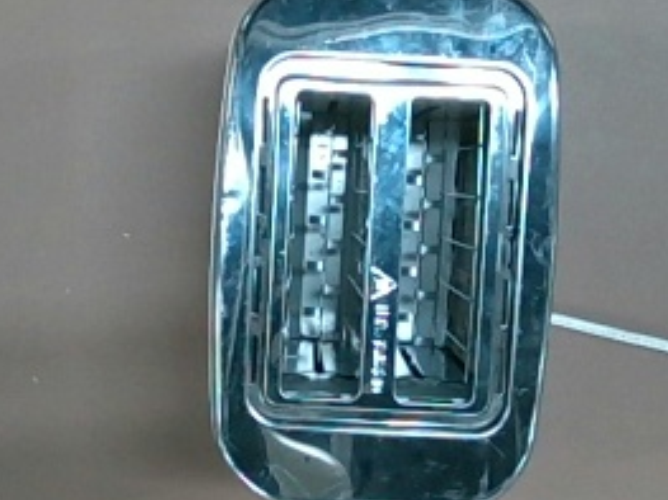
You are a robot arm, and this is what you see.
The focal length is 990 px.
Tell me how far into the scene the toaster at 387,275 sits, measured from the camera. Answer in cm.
44.1 cm
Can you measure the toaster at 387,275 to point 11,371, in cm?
29.8 cm
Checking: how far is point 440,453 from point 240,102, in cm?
18.2 cm
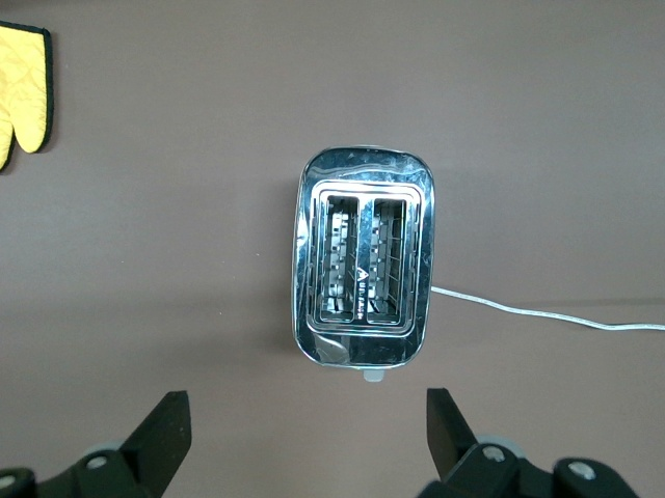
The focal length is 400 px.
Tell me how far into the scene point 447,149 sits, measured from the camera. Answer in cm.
62.1 cm
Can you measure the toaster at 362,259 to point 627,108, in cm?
51.8 cm
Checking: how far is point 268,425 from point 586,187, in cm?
62.7 cm
